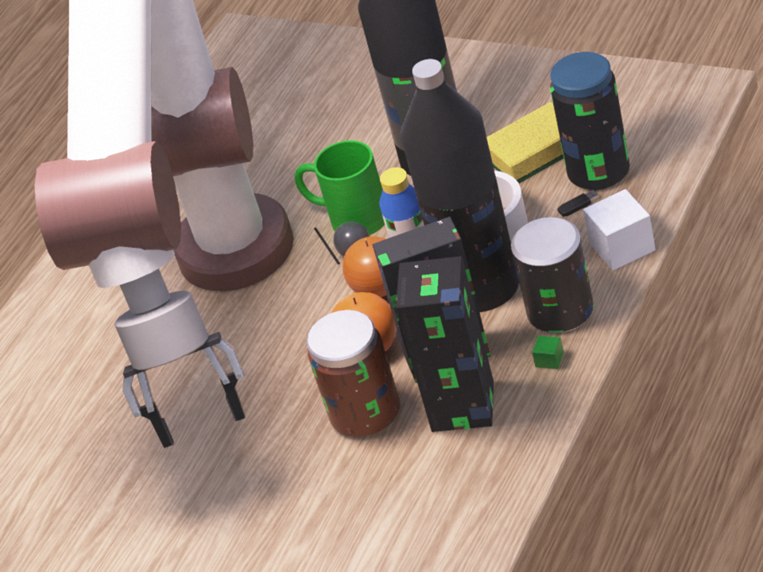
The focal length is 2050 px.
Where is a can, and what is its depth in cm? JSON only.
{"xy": [552, 275], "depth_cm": 215.8}
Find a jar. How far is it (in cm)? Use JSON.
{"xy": [353, 373], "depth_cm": 210.1}
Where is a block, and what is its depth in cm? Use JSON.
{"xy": [548, 352], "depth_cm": 216.9}
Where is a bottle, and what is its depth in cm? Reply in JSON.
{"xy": [458, 180], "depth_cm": 214.1}
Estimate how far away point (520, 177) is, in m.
2.408
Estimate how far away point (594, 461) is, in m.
2.911
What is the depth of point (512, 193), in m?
2.352
